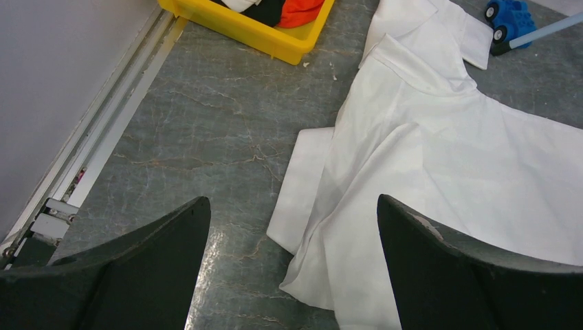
If the robot picked up the yellow bin @ (286, 42), would it need to carry it left or right to reach the white cloth @ (478, 161)? Answer: right
With respect to the picture, does the white cloth @ (478, 161) head down or up to reach the yellow bin @ (286, 42)? Answer: up
